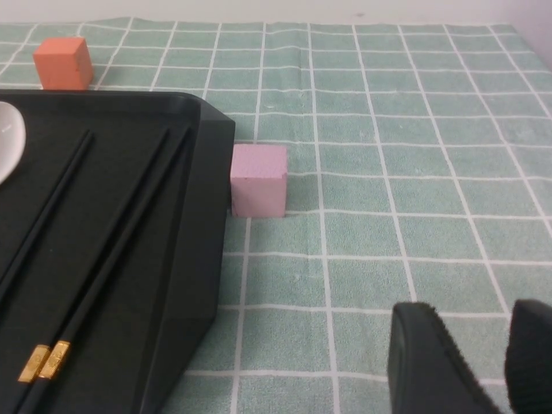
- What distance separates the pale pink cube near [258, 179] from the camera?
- 336 millimetres
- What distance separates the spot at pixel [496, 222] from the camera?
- 344 millimetres
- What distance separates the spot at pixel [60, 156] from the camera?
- 402 millimetres
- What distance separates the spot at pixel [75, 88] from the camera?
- 475 millimetres
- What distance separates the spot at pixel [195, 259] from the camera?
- 285 millimetres
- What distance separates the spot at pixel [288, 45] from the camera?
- 559 millimetres
